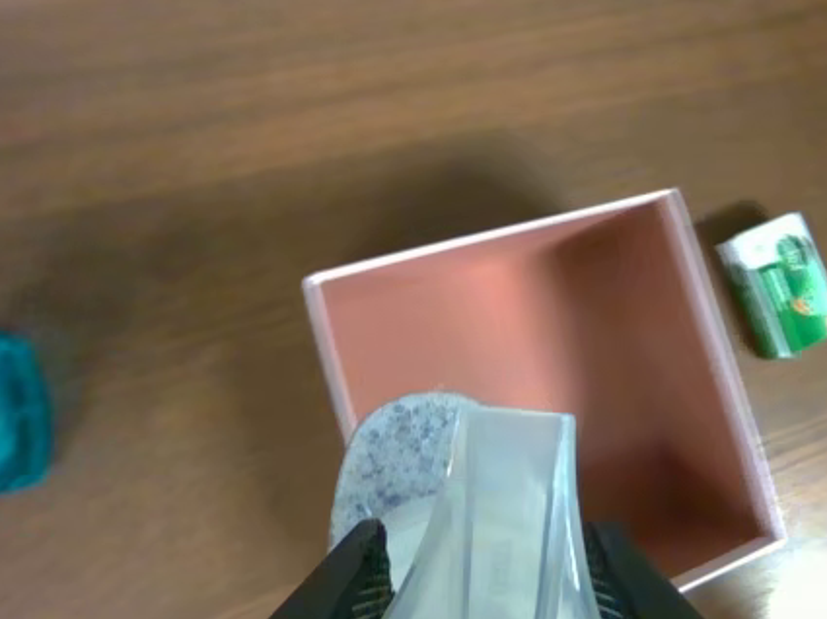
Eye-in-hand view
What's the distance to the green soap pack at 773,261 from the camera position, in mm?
About 417 millimetres
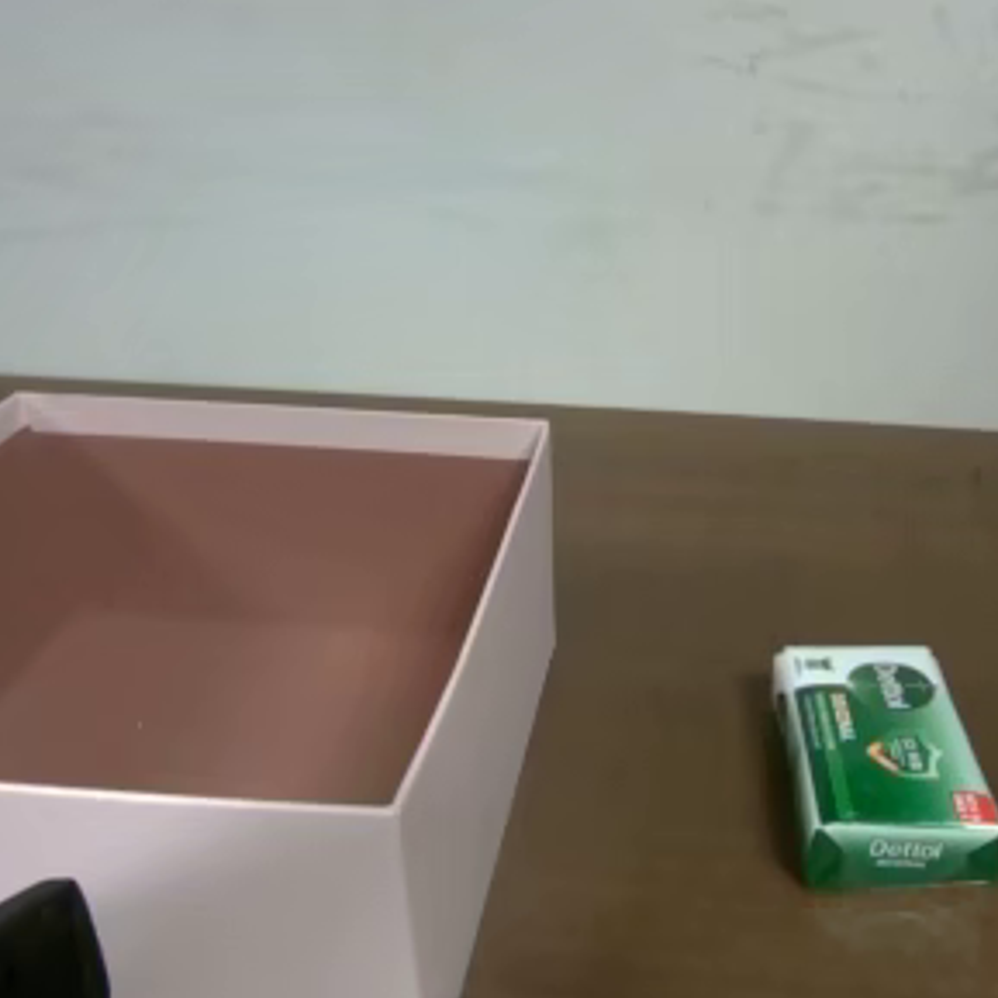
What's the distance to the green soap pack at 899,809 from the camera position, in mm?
About 315 millimetres
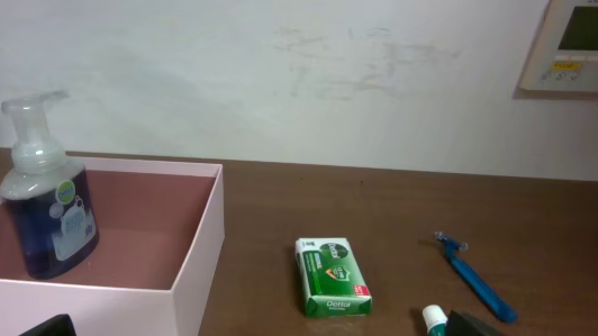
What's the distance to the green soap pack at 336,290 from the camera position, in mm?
About 316 millimetres
